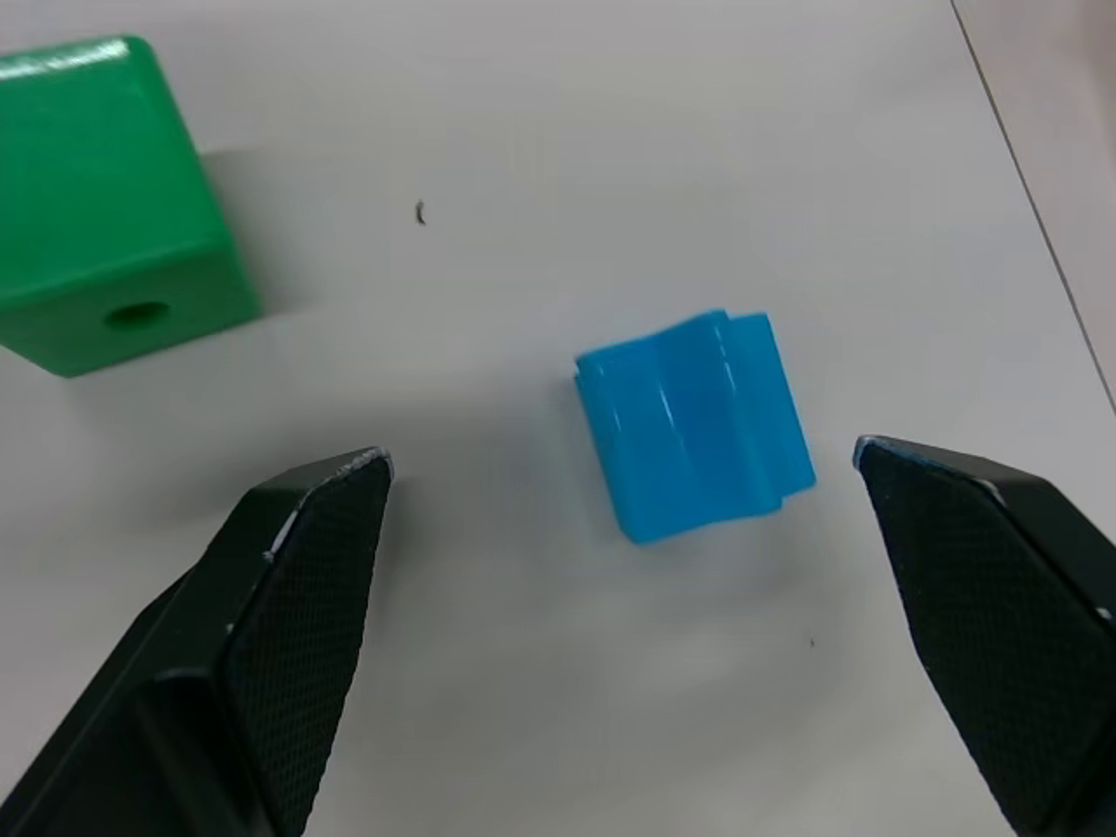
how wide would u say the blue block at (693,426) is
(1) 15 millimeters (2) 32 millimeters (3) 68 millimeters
2
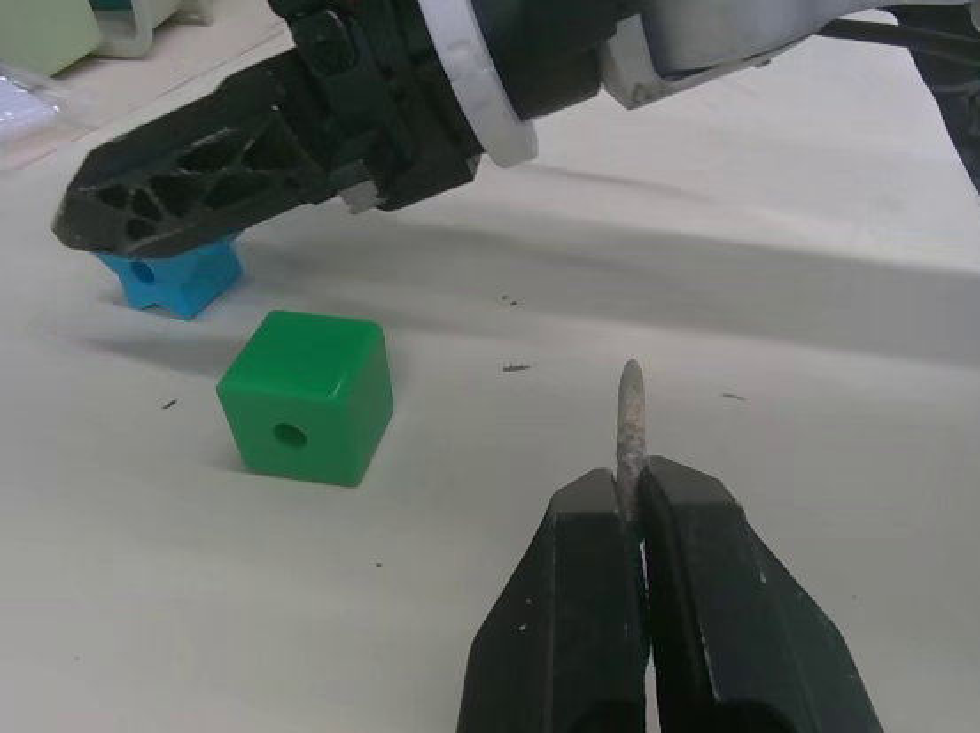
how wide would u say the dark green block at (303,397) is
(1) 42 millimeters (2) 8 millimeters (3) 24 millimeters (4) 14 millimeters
1
